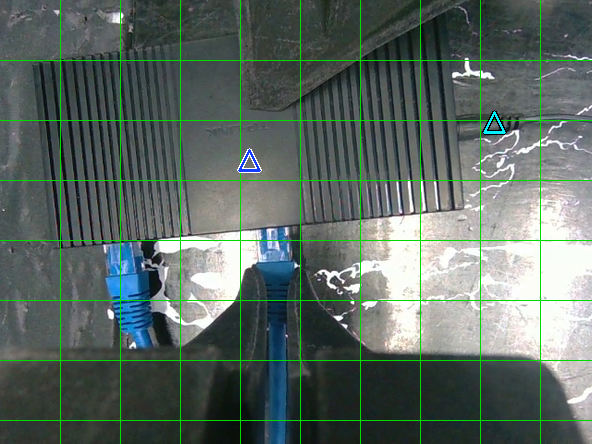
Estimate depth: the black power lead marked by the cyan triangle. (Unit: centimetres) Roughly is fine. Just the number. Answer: 15
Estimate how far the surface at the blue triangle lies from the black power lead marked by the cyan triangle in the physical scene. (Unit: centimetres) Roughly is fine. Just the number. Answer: 9
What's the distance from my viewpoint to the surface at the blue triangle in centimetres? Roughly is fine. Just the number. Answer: 13
